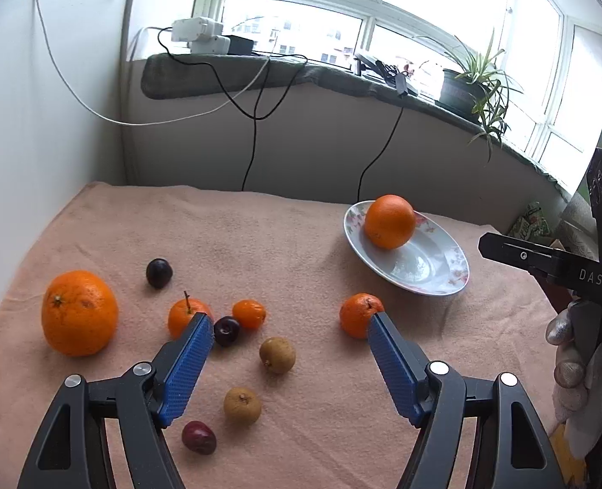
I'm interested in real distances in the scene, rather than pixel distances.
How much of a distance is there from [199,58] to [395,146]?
1.378 ft

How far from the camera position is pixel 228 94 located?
0.388 metres

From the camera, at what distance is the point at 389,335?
93 millimetres

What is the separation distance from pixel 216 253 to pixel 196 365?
19.5 cm

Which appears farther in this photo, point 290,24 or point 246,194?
point 290,24

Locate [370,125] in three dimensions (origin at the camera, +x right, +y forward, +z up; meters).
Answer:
(0.137, 0.461, 0.233)

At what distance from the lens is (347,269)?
294 millimetres

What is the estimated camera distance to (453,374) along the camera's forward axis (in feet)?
0.219

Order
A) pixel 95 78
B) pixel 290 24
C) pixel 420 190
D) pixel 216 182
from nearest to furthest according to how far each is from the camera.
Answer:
pixel 95 78 → pixel 216 182 → pixel 420 190 → pixel 290 24

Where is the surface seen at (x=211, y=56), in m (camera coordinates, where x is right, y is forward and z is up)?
(-0.150, 0.344, 0.326)

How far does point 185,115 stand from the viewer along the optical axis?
400 mm

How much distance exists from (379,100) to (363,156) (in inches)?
4.80

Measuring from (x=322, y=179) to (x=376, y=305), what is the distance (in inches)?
13.94

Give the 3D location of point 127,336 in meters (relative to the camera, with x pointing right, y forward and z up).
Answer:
(-0.144, 0.172, -0.077)

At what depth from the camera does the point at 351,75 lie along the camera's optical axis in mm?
405

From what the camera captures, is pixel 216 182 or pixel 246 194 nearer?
pixel 246 194

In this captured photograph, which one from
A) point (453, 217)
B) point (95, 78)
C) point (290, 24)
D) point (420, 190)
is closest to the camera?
point (95, 78)

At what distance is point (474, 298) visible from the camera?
0.299 m

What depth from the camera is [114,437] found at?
4.20 inches

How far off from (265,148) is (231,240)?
247 mm

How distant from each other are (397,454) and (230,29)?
1.391m

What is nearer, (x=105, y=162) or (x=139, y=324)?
(x=139, y=324)

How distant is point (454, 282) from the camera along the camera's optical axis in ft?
0.902
